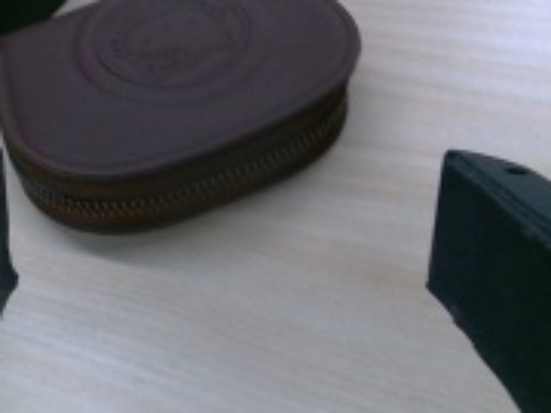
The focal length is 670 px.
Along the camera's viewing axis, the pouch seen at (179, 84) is 18.5 cm out.
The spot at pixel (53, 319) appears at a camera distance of 17.0 cm.
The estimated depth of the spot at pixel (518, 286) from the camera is 8.8 cm.
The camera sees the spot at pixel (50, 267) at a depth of 18.0 cm.
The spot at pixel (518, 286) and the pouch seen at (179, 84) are 12.0 cm apart.
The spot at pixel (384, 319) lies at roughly 17.1 cm from the camera.
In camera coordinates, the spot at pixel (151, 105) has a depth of 17.9 cm.
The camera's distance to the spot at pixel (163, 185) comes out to 17.2 cm.
